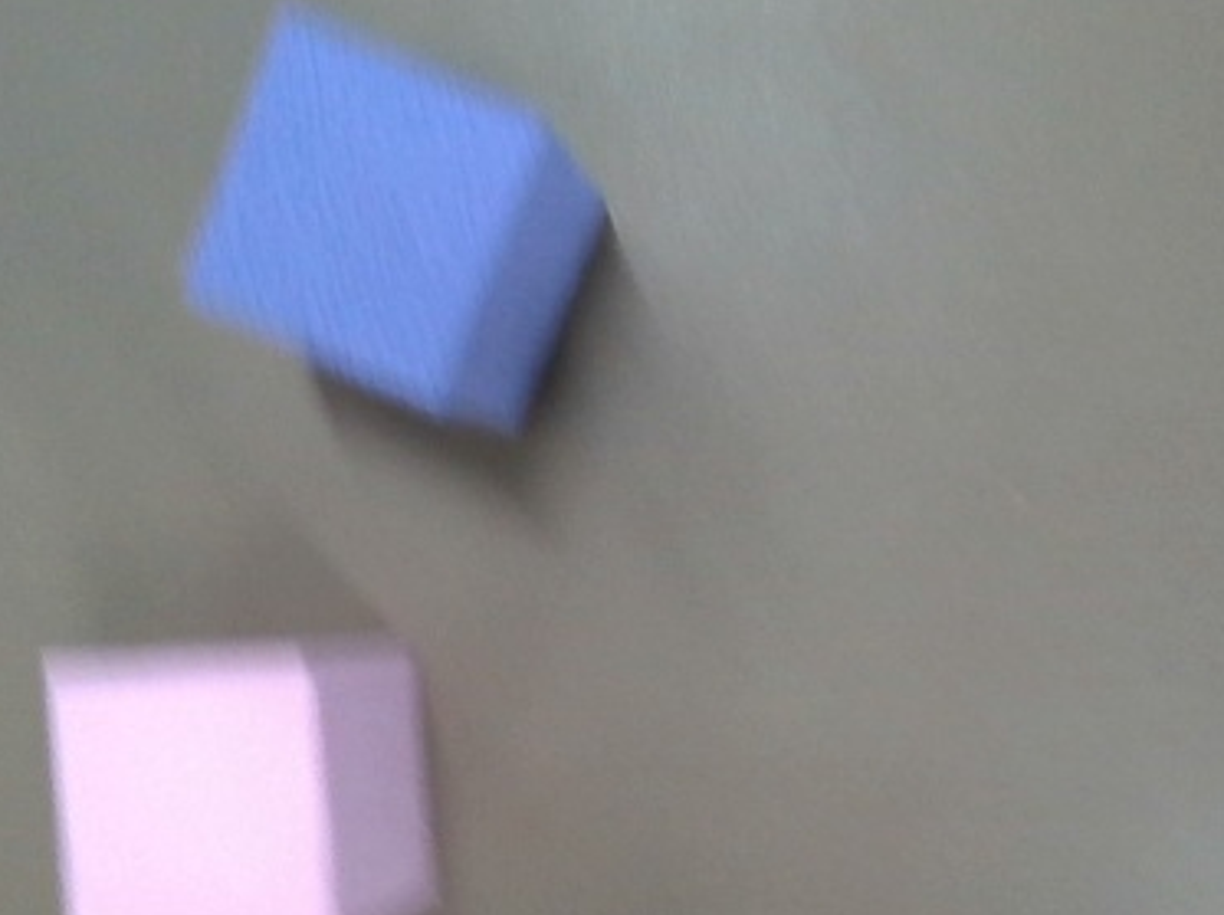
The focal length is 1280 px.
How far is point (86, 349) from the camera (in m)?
0.324
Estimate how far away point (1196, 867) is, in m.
0.304
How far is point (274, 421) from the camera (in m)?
0.320
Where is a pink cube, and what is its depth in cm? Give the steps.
Pixel: (237, 808)
Endpoints: (53, 822), (430, 802)
Size in pixels = sqrt((430 - 53)**2 + (822 - 802)**2) = 378 px
Actual size ~ 8.3 cm
Distance = focal length * actual size / size in pixels = 1280 * 8.3 / 378 = 28.1 cm
